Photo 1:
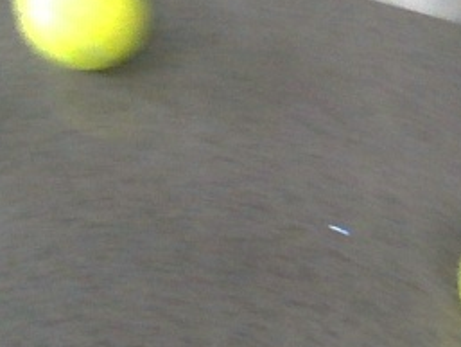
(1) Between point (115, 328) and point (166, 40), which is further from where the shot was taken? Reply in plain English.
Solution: Between point (166, 40) and point (115, 328), the greater distance from the camera belongs to point (166, 40).
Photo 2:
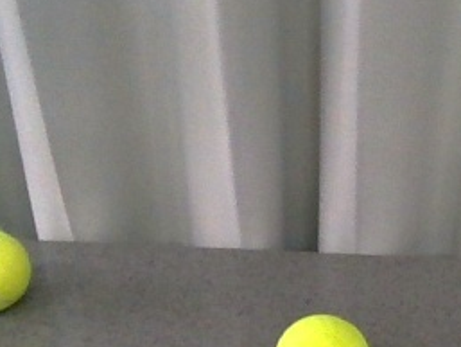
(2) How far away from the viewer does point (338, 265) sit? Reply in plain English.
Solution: The camera is separated from point (338, 265) by 25.9 in.
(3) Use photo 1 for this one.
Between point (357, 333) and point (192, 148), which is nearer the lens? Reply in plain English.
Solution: Measured from the camera, the closer of point (192, 148) and point (357, 333) is point (357, 333).
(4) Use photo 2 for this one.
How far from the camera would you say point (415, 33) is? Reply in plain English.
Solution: Looking through the camera, point (415, 33) is about 23.1 in away.
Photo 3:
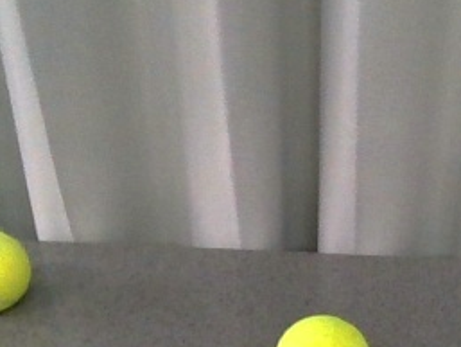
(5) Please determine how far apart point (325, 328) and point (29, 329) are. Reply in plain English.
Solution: Between point (325, 328) and point (29, 329), the distance is 10.2 in.
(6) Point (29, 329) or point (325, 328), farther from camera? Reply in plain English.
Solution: As for point (29, 329) and point (325, 328), the farther away is point (29, 329).
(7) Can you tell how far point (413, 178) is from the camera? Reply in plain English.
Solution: Measured from the camera, point (413, 178) is 25.7 in away.
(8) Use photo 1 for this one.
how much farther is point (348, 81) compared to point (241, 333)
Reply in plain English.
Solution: The range offset of point (348, 81) beyond point (241, 333) is 3.9 in.
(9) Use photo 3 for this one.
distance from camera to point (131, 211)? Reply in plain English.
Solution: The camera sees point (131, 211) at a depth of 28.7 in.
